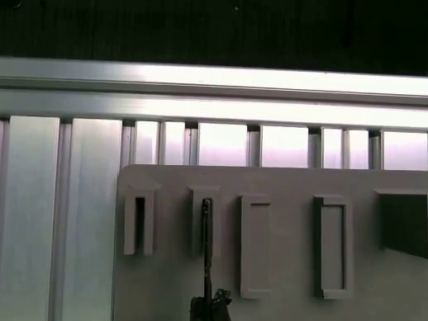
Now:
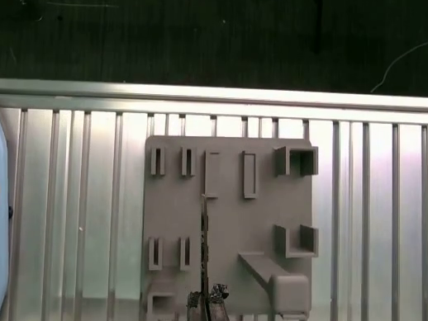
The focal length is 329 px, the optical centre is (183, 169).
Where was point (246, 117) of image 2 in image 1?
[318, 128]
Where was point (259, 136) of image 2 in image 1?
[345, 165]
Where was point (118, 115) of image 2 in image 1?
[65, 123]
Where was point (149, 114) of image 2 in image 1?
[125, 121]
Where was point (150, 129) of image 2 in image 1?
[128, 149]
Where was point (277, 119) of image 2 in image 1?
[378, 131]
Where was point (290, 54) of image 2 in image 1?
[317, 48]
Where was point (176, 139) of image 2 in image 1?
[180, 171]
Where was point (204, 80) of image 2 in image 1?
hidden
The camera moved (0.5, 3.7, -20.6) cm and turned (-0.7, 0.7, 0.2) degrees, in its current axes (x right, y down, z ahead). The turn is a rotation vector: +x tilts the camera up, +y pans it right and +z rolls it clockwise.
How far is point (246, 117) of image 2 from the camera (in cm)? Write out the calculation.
Match in image 1: (318, 128)
Lens distortion: small
Without the rotation = (318, 128) rotated by (0.7, -0.7, -0.2) degrees = (313, 124)
Disparity in x = 313 - 246 = 67 px
Pixels from centre = 313 - 183 = 130 px
Depth = (focal length × move right - pixels from centre × move ahead) / disparity = (329 × 0.5 - 130 × (-20.6)) / 67 = (164.5 - (-2678)) / 67 = 2842.5 / 67 = 42.4 cm
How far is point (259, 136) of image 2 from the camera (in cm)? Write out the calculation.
Match in image 1: (345, 165)
Lens distortion: small
Without the rotation = (345, 165) rotated by (0.7, -0.7, -0.2) degrees = (340, 160)
Disparity in x = 340 - 259 = 81 px
Pixels from centre = 340 - 183 = 157 px
Depth = (focal length × move right - pixels from centre × move ahead) / disparity = (329 × 0.5 - 157 × (-20.6)) / 81 = (164.5 - (-3234.2)) / 81 = 3398.7 / 81 = 42.0 cm
